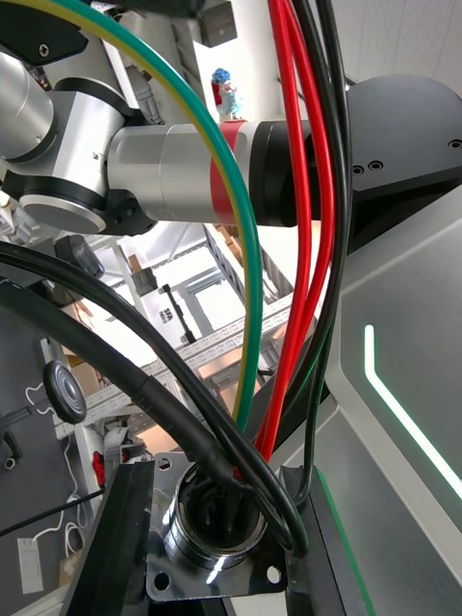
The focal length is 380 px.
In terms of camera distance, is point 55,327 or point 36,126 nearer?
point 55,327

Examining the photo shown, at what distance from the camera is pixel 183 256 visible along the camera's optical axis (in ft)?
14.786

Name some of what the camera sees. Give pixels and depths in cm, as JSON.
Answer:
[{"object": "round metal socket", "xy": [216, 545], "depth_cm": 8.6}]

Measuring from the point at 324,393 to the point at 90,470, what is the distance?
10.721 feet

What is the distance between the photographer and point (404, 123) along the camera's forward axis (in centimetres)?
26.5

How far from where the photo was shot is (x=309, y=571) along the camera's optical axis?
75 mm

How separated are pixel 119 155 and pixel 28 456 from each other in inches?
99.88

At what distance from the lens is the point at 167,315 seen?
12.905 ft

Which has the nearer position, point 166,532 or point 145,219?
point 166,532

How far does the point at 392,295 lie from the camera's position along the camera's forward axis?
164 mm

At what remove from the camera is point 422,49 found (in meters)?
2.398

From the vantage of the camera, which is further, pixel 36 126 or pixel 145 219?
pixel 145 219

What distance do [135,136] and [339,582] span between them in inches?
14.75

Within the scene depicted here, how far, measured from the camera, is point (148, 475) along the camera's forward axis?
10.0cm

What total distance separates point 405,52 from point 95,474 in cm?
382.9

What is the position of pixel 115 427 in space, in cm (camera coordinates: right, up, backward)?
(-94.0, -102.2, -316.6)

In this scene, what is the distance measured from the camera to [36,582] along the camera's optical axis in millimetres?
2335

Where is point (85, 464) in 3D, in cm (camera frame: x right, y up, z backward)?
(-113.0, -125.4, -297.3)
